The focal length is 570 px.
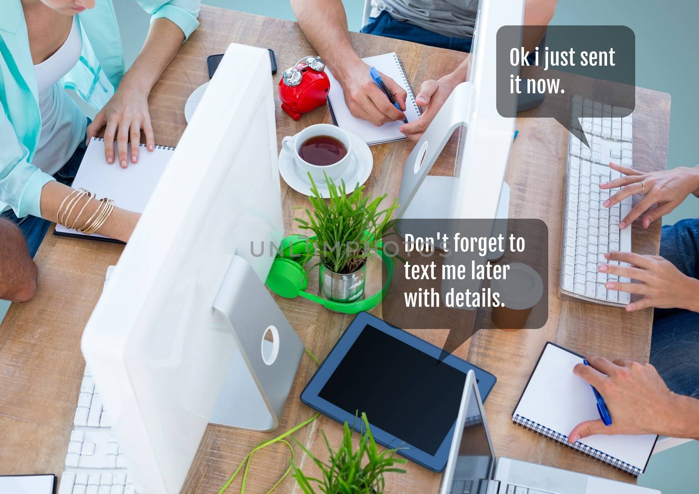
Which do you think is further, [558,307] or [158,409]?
[558,307]

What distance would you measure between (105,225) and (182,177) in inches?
19.9

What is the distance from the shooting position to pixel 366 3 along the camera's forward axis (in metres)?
1.65

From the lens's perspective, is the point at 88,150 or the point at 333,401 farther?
the point at 88,150

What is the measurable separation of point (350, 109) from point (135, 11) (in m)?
1.79

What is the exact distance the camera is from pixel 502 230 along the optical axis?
3.33 ft

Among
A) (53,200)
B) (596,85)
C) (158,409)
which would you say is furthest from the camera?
(596,85)

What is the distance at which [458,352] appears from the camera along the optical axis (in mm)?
904

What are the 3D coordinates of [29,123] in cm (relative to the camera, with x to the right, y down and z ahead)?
(-65, -25, 115)

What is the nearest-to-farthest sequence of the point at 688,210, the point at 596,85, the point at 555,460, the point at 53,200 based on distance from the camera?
1. the point at 555,460
2. the point at 53,200
3. the point at 596,85
4. the point at 688,210

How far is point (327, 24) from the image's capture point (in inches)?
49.9

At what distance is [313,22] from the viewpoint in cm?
128

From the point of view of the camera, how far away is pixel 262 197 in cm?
78

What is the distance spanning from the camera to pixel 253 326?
705mm

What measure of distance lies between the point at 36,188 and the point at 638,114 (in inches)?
48.1

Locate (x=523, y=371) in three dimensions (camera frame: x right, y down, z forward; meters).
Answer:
(0.27, 0.20, 0.89)

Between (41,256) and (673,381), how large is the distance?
119cm

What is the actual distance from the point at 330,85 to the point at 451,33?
1.70 ft

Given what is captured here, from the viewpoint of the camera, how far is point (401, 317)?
37.0 inches

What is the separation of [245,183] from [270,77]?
0.13 m

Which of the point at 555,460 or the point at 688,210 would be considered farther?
the point at 688,210

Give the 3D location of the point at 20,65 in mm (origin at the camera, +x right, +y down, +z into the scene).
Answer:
(-621, -342, 1070)

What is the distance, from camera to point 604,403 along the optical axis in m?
0.84
